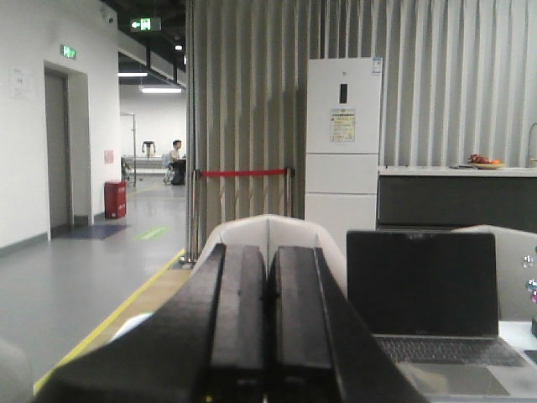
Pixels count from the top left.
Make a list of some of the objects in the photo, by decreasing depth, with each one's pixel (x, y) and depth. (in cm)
1. white refrigerator: [344, 95]; 326.1 cm
2. white chair: [268, 232]; 124.9 cm
3. white chair: [512, 245]; 112.5 cm
4. open laptop: [429, 300]; 83.6 cm

